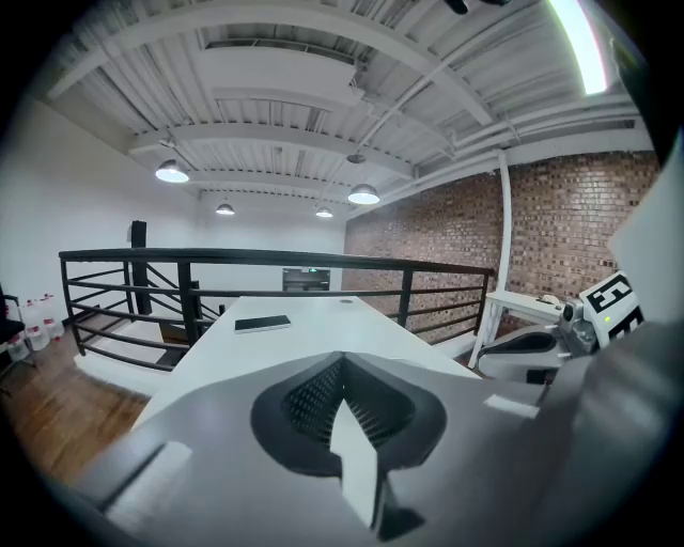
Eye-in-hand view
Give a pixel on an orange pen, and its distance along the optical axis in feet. I don't see the orange pen anywhere in the frame.
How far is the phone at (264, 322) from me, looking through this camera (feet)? approx. 1.5 feet
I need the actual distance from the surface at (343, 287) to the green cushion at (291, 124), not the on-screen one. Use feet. This photo doesn't show any green cushion.
